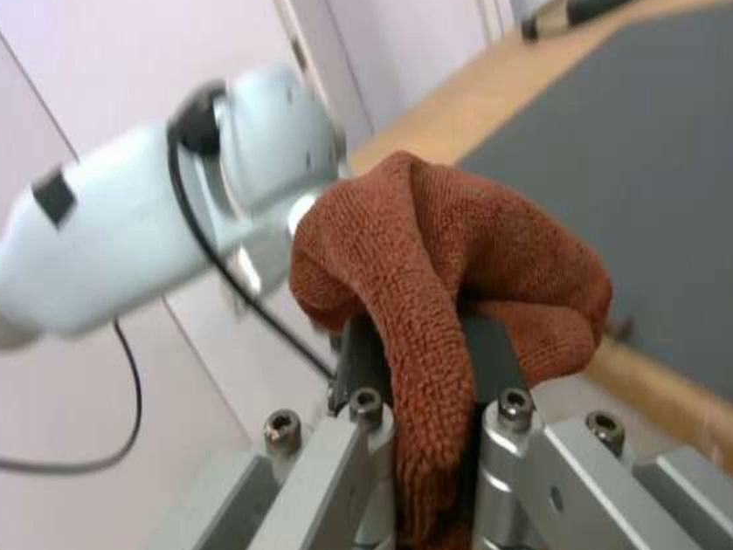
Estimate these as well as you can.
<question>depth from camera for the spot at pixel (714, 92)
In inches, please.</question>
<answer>About 14.0 inches</answer>
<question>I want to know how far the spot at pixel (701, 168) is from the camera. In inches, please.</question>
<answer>About 11.7 inches</answer>
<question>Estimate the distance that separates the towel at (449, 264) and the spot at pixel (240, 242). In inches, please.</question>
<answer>About 10.2 inches</answer>
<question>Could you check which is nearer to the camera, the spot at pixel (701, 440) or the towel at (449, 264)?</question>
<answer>The towel at (449, 264)</answer>
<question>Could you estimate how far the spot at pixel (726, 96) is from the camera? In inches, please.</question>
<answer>About 13.6 inches</answer>
